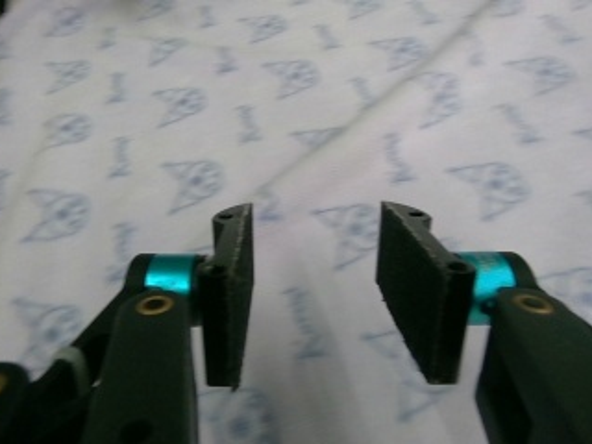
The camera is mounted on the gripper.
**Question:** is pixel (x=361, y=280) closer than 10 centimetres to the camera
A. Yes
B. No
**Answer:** B

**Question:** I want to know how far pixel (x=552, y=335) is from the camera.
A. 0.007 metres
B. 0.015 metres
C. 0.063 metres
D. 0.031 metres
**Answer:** C

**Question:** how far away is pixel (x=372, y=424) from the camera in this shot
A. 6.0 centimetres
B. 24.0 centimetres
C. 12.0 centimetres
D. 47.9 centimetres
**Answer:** C

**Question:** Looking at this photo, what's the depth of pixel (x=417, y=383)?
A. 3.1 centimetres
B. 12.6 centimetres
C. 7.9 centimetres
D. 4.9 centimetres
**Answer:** B

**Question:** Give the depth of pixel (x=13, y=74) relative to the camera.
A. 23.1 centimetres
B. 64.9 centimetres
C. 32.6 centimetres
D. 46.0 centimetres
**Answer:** A

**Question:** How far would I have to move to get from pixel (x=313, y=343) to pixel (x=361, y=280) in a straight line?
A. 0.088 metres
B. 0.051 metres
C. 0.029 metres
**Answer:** C

